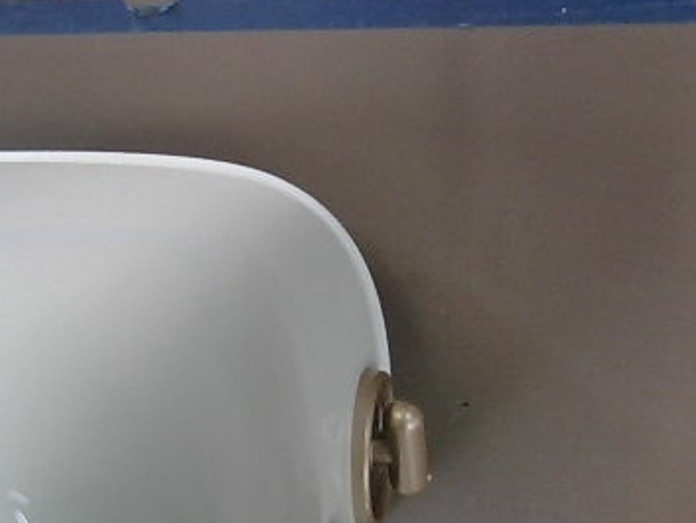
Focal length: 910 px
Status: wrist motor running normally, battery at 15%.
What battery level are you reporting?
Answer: My battery is at 15%.
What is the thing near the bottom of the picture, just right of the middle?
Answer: It is a brass-coloured metal fitting with a rounded knob.
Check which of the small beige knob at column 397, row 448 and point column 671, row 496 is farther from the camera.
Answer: point column 671, row 496
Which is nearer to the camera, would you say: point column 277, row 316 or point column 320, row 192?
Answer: point column 277, row 316
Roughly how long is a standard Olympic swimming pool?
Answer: 50 metres.
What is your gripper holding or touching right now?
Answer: Nothing that can be seen; no gripper is in view.
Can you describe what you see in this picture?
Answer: A smooth, whitish curved object with a rounded corner and a brass-coloured fitting sits against a plain brownish-grey surface, with a blue strip along the top.
